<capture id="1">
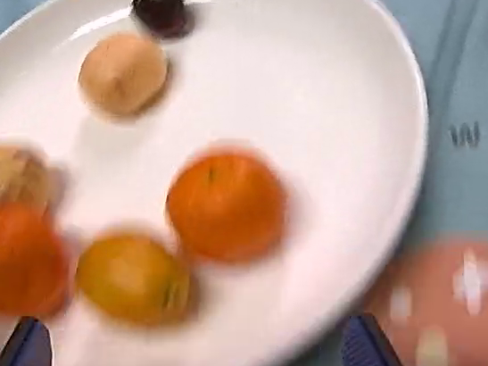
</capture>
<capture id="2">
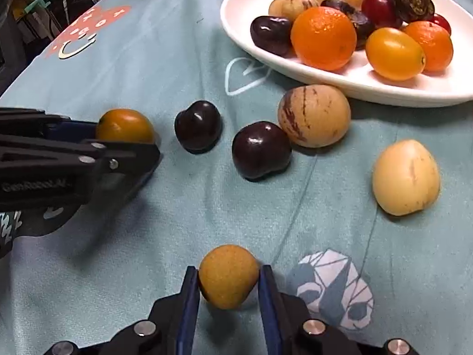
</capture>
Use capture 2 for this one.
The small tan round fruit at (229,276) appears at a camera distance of 10.8 cm.
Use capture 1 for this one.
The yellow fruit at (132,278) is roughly 4.3 cm across.
